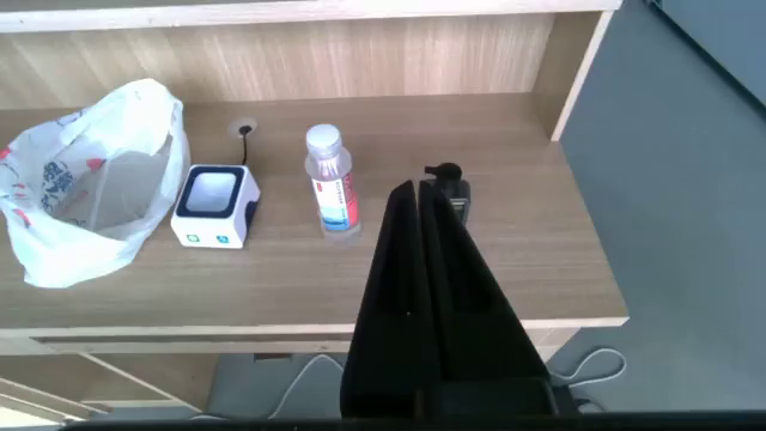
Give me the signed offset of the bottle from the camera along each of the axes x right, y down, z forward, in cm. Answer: (-6.1, -6.3, 44.7)
